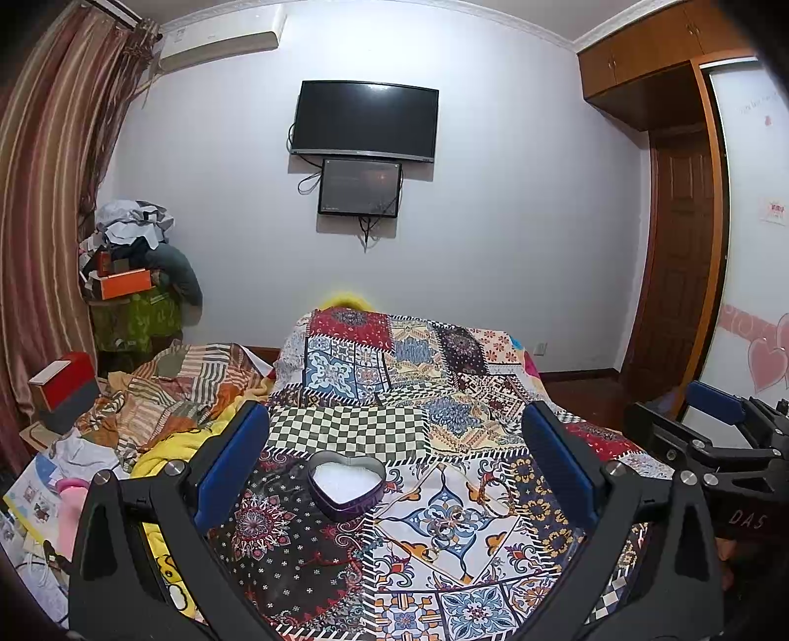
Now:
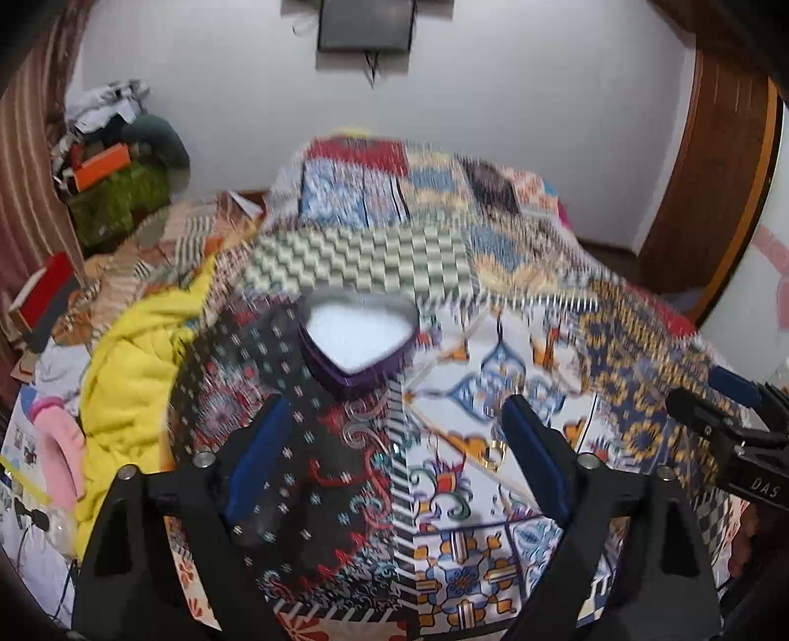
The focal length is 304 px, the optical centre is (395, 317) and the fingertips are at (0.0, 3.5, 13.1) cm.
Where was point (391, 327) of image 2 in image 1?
[368, 480]
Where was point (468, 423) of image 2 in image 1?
[416, 536]
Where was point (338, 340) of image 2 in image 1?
[333, 486]
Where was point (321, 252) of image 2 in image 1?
[321, 424]
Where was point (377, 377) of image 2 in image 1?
[358, 509]
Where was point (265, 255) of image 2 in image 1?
[282, 425]
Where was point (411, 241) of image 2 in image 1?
[385, 418]
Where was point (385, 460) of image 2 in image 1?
[360, 553]
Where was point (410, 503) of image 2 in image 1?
[373, 576]
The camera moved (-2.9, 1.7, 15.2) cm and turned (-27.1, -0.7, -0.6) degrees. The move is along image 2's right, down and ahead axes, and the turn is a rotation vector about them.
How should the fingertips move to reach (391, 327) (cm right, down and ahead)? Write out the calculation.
In image 1: (368, 480)
Lens distortion: too large to triangulate
Depth by eye ≈ 24.9 cm
Right of the camera = (x − centre x) × depth ÷ focal length = (391 − 395) × 24.9 ÷ 304 = -0.3 cm
Down from the camera = (y − centre y) × depth ÷ focal length = (327 − 317) × 24.9 ÷ 304 = 0.8 cm
From the fingertips = (right, down, depth) − fingertips = (-0.3, 0.8, 24.9) − (0.0, 3.5, 13.1) = (-0.3, -2.7, 11.8) cm
Between the fingers? no
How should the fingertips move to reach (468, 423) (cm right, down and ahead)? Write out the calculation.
In image 1: (416, 536)
Lens distortion: too large to triangulate
Depth by eye ≈ 20.9 cm
Right of the camera ≈ 5.3 cm
Down from the camera ≈ 7.7 cm
From the fingertips = (right, down, depth) − fingertips = (5.3, 7.7, 20.9) − (0.0, 3.5, 13.1) = (5.3, 4.2, 7.8) cm
Between the fingers? no
